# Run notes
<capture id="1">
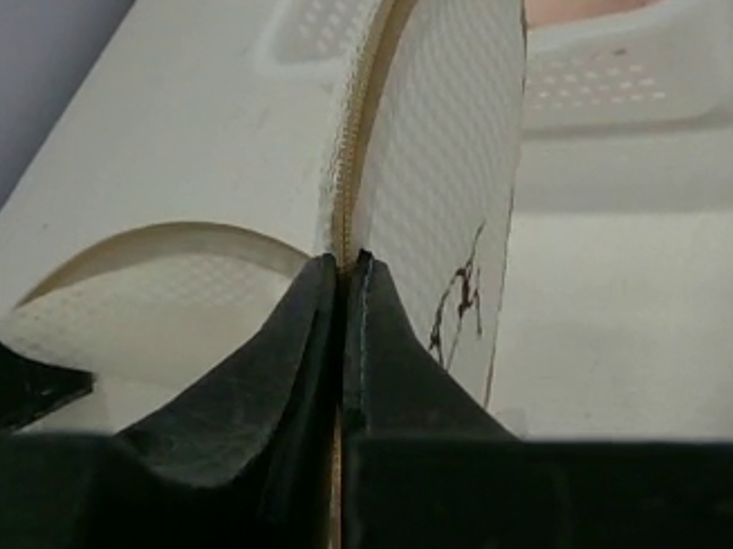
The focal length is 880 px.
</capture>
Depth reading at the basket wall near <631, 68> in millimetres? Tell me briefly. That's 369 mm.
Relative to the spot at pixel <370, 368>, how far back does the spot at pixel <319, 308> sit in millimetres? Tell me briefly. 22 mm.
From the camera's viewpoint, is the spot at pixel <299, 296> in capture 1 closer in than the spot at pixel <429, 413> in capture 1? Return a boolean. false
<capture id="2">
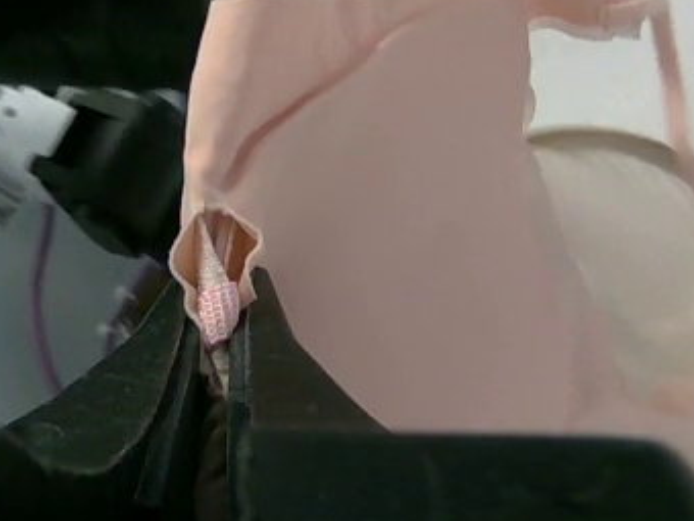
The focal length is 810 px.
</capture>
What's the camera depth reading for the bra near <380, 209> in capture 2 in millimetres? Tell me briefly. That's 180 mm.
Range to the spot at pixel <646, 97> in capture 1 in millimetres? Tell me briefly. Close to 398 mm.
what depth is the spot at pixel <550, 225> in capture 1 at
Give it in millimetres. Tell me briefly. 438 mm from the camera.
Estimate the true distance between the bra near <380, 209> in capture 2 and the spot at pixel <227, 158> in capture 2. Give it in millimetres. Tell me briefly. My estimate is 48 mm.
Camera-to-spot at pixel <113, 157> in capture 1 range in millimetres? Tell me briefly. It's 735 mm away.
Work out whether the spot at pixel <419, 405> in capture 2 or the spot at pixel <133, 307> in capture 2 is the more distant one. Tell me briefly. The spot at pixel <133, 307> in capture 2.
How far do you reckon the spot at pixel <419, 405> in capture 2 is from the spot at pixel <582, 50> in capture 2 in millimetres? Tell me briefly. Looks like 340 mm.
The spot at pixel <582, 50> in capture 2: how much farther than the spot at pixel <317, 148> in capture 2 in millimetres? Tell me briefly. Looks like 308 mm.
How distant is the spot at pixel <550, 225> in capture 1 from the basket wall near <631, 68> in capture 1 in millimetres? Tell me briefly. Straight line: 96 mm.
